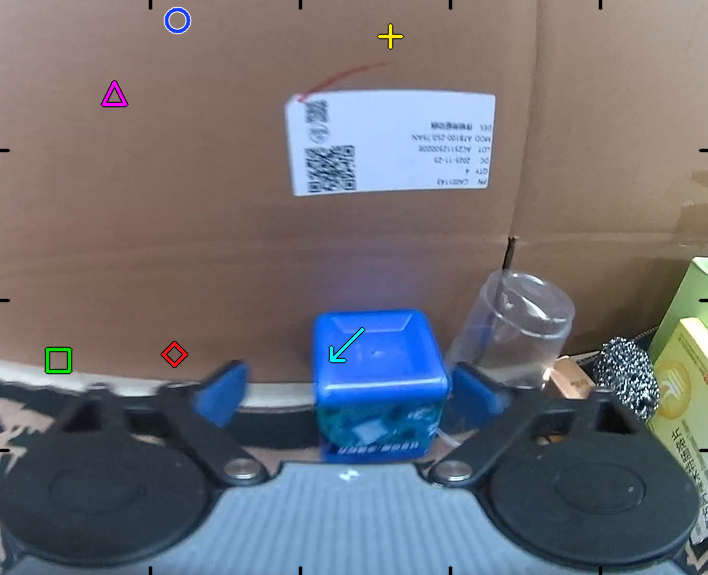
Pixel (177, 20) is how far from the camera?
98 mm
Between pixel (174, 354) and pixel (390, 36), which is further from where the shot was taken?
pixel (174, 354)
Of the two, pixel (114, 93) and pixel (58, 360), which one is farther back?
pixel (58, 360)
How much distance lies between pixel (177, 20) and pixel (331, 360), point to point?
153 mm
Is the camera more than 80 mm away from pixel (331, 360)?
yes
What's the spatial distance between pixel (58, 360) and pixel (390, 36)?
276 mm
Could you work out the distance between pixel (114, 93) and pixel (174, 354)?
144 mm
